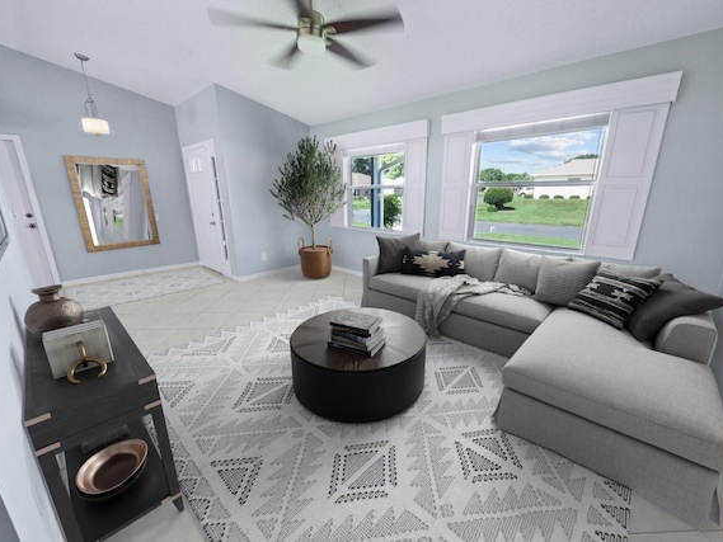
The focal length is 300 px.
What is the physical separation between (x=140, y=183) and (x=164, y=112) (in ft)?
3.85

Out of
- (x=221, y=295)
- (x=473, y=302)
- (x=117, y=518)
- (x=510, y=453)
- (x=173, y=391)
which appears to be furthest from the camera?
(x=221, y=295)

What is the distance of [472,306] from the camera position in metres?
2.46

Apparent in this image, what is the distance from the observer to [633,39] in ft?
7.08

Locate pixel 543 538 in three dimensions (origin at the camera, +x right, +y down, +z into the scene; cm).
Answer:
(72, 106, 114)

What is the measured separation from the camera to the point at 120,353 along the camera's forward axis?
1279 mm

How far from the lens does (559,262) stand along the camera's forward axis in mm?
2417

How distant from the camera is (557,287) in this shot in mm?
2311

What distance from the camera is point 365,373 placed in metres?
1.60

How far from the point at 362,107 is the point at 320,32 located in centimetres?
220

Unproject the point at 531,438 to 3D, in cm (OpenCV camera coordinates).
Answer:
(92, 90, 156)

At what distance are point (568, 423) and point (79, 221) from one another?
19.6 feet

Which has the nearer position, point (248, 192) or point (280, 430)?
point (280, 430)

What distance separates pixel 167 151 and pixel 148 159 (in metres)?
0.30

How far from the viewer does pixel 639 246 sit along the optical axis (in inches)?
96.6

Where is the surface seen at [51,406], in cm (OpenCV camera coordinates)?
(-98, 43, 98)

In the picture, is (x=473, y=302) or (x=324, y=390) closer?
(x=324, y=390)

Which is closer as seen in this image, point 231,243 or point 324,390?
point 324,390

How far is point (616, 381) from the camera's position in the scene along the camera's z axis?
134cm

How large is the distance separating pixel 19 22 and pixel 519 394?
5479 millimetres

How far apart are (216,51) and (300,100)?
1.11m

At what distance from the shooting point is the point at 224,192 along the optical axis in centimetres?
425

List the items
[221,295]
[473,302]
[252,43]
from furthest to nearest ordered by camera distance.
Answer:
1. [221,295]
2. [252,43]
3. [473,302]
